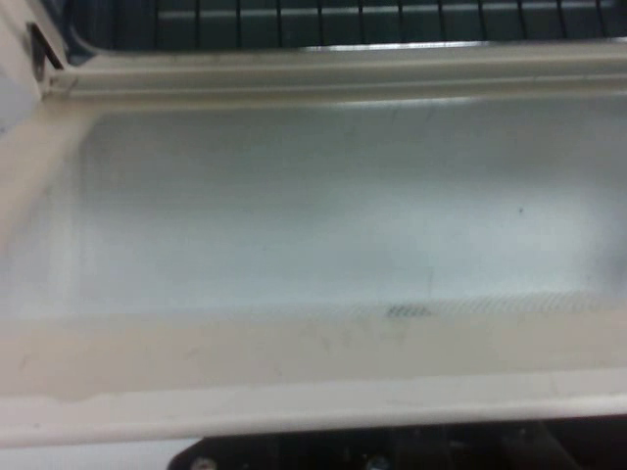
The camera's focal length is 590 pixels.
Operator: What's the z-distance of the rack at pixel (343, 20) from the camera?
Robot: ~37.3 centimetres.
Operator: So how far away from us is the spot at (505, 108) in this picture?
Robot: ~36.0 centimetres.
Operator: depth of the spot at (483, 196)
Robot: ~34.3 centimetres.
Operator: What is the true 3D distance from the spot at (233, 48) to the rack at pixel (343, 20)?
Robot: ~7.1 centimetres.
